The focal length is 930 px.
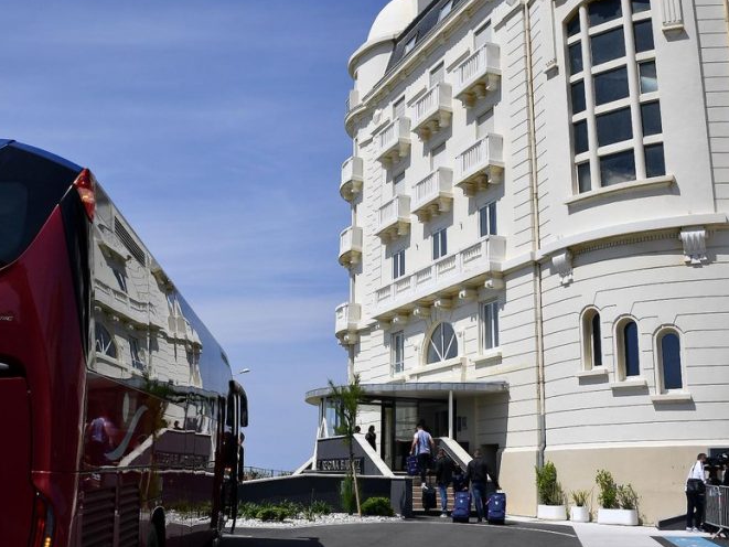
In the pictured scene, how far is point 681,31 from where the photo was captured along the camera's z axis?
26134 mm

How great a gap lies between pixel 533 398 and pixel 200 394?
17.3m

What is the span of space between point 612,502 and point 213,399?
14.0 meters

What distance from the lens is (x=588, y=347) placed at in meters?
26.8

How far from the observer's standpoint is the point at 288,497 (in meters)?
26.5

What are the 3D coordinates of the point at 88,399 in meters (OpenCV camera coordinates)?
(-1.98, 0.91, 6.64)

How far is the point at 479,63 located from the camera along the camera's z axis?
32.7 meters

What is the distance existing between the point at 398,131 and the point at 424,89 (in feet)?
7.01

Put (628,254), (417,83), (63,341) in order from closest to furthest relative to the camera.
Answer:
1. (63,341)
2. (628,254)
3. (417,83)

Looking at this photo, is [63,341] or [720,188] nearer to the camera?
[63,341]

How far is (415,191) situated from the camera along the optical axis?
122 ft

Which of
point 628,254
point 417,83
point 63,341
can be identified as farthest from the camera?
point 417,83

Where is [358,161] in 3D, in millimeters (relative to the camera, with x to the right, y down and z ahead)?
(-276, -5443, 45268)

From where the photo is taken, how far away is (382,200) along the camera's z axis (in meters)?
42.2

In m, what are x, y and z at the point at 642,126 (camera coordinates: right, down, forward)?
(7.69, -4.09, 26.28)

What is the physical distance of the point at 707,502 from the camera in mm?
20946

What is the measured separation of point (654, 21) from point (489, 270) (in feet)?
29.5

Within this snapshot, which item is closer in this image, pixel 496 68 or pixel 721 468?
pixel 721 468

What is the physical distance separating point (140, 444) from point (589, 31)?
74.4ft

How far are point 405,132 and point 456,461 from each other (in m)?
15.7

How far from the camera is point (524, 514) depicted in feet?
92.4

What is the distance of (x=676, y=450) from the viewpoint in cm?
2405

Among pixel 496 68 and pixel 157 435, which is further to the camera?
pixel 496 68
